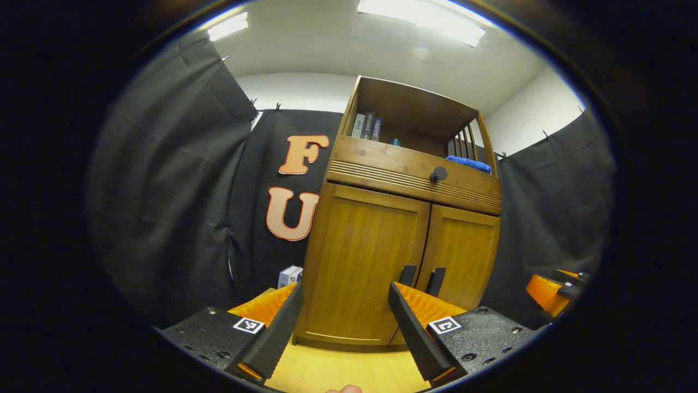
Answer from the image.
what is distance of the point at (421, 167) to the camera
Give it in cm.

Approximately 43.1 cm

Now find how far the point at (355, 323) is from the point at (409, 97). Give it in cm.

Approximately 97.9 cm

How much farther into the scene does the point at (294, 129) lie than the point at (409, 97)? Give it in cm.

Approximately 38.3 cm

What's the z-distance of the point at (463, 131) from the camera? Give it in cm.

Approximately 68.2 cm

